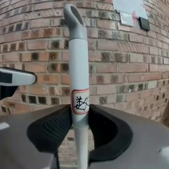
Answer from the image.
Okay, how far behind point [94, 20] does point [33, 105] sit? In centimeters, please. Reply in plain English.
Around 8.6 centimetres, I think.

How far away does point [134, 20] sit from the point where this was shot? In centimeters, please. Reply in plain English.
Point [134, 20] sits about 30.9 centimetres away.

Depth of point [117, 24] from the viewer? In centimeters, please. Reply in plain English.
It's 31.2 centimetres away.

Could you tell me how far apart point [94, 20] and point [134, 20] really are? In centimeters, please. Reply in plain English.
The distance is about 28.1 centimetres.

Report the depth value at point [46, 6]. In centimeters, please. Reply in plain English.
Looks like 24.1 centimetres.

